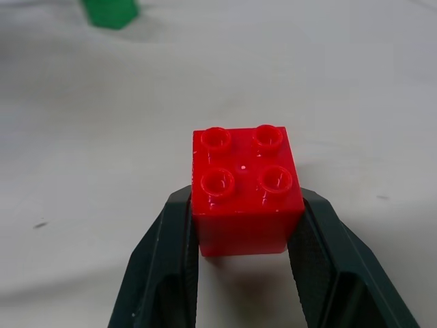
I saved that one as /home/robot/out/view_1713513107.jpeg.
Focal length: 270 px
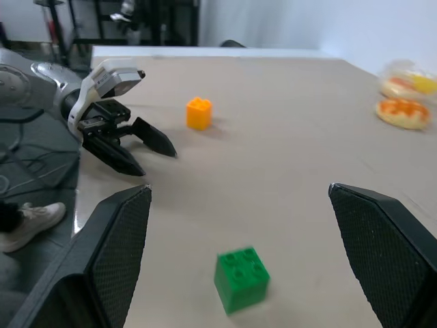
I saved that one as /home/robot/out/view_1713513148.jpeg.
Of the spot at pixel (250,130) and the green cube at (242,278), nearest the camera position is the green cube at (242,278).
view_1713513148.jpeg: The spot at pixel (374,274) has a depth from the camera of 7.5 centimetres.
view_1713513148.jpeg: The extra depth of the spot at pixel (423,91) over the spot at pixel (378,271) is 52.9 centimetres.
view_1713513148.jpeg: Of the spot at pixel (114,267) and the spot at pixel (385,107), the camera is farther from the spot at pixel (385,107).
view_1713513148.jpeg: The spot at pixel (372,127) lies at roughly 49.5 centimetres from the camera.
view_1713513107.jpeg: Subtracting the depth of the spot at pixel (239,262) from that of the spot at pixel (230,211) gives -2.3 centimetres.
